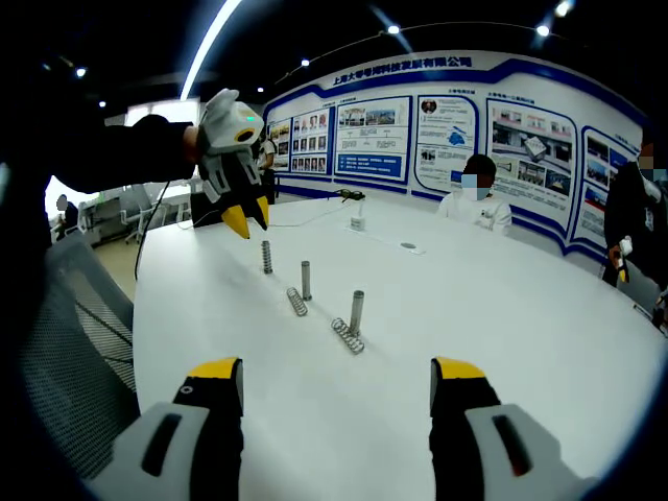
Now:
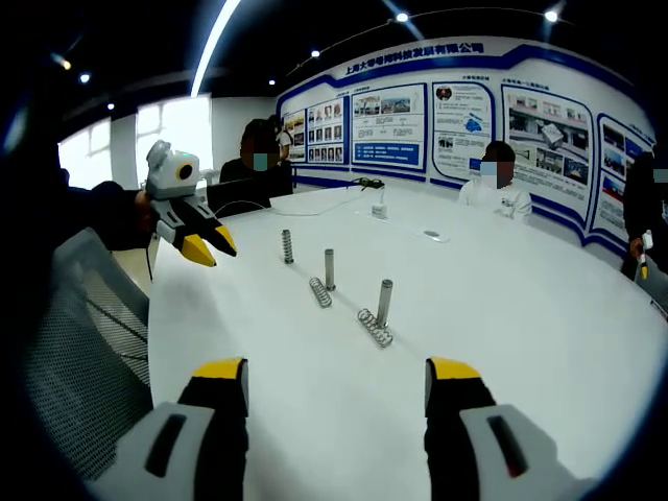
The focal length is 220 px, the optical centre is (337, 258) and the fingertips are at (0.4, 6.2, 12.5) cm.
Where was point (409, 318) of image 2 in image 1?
[382, 327]
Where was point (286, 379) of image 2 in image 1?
[265, 382]
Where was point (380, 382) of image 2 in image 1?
[353, 387]
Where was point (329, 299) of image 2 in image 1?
[305, 308]
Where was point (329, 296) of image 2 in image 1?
[305, 306]
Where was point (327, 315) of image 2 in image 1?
[302, 324]
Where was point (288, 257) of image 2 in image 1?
[267, 267]
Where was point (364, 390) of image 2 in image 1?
[338, 394]
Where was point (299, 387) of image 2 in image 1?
[276, 390]
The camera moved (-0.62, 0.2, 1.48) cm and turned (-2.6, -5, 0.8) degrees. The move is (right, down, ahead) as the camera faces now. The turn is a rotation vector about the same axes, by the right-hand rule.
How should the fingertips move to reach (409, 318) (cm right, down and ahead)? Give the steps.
Match in image 1: (382, 327)
Lens distortion: small
Corrected for the turn = (382, 327) rotated by (2.6, 5, -0.8) degrees = (403, 317)
Disparity in x = 403 - 409 = -6 px, too small to triangulate
Depth ≈ 24.5 cm
Right of the camera ≈ 8.5 cm
Down from the camera ≈ 7.2 cm
Offset = (right, down, depth) - fingertips = (8.5, 7.2, 24.5) - (0.4, 6.2, 12.5) = (8.1, 1.0, 12.0) cm
Between the fingers? no
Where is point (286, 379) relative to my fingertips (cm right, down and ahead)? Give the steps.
Match in image 1: (265, 382)
Lens distortion: too large to triangulate
Depth ≈ 17.2 cm
Right of the camera ≈ -4.6 cm
Down from the camera ≈ 10.8 cm
Offset = (right, down, depth) - fingertips = (-4.6, 10.8, 17.2) - (0.4, 6.2, 12.5) = (-5.0, 4.6, 4.7) cm
Between the fingers? no
